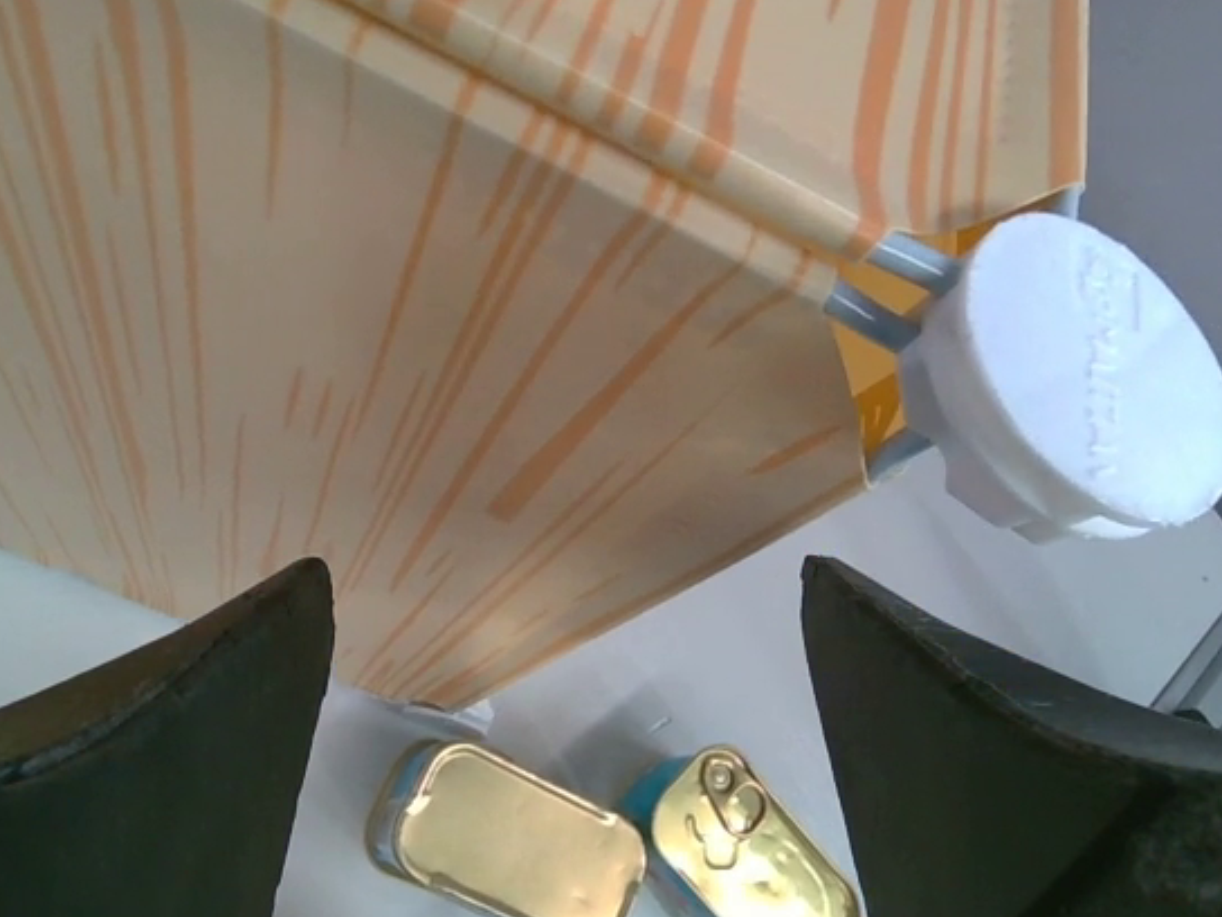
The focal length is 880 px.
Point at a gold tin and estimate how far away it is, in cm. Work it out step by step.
Location: (468, 823)
Edge pixels: (480, 908), (538, 779)
Apparent size = sqrt((538 - 480)**2 + (908 - 779)**2) = 141 px
Real size ~ 4.8 cm
Distance = focal length * real size / apparent size = 880 * 4.8 / 141 = 30.0 cm
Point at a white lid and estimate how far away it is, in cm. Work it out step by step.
Location: (1061, 378)
Edge pixels: (944, 299), (1214, 502)
Apparent size = sqrt((1214 - 944)**2 + (502 - 299)**2) = 338 px
Real size ~ 3.6 cm
Distance = focal length * real size / apparent size = 880 * 3.6 / 338 = 9.4 cm
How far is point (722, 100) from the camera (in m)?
0.100
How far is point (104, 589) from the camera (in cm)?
34.1
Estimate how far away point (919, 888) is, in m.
0.098
